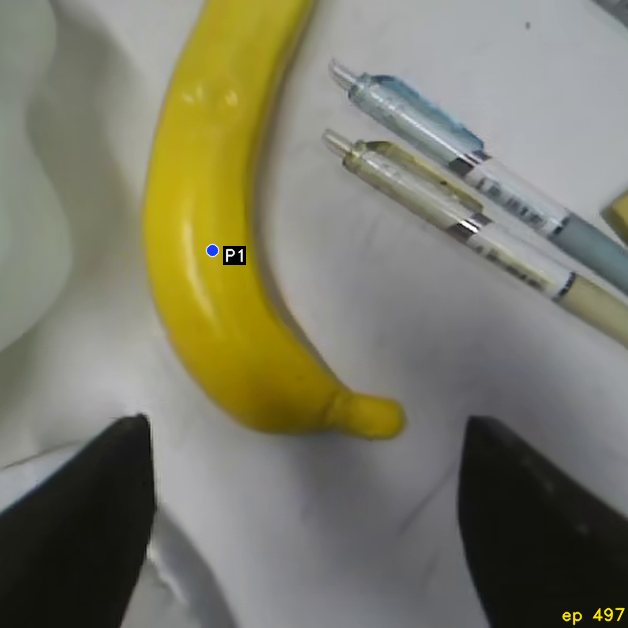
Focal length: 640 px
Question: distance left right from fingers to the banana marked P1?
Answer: 2.7 cm to the left.

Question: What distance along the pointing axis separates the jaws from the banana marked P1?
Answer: 8.7 cm.

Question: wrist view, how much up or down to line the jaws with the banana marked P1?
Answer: 1.8 cm up.

